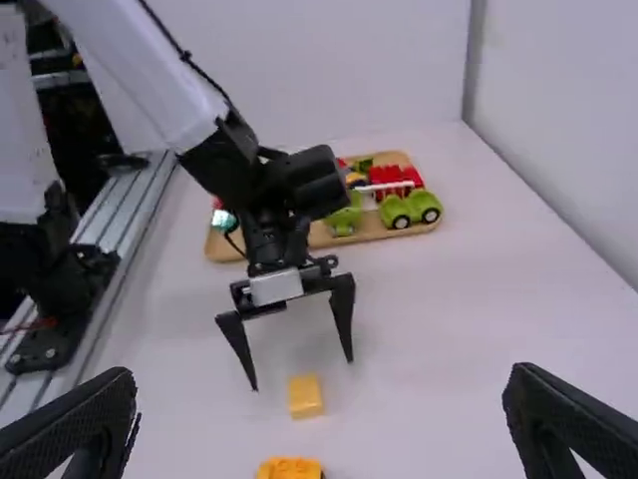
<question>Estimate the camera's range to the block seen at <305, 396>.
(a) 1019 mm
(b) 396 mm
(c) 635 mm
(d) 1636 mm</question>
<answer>b</answer>
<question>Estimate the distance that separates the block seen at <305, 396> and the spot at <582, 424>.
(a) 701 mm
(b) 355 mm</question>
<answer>b</answer>
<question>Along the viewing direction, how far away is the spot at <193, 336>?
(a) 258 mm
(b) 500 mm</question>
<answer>b</answer>
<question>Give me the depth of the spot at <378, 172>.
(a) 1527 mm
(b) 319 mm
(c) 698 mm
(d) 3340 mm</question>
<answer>c</answer>
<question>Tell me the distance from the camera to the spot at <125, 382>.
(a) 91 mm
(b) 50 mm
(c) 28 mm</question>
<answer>a</answer>
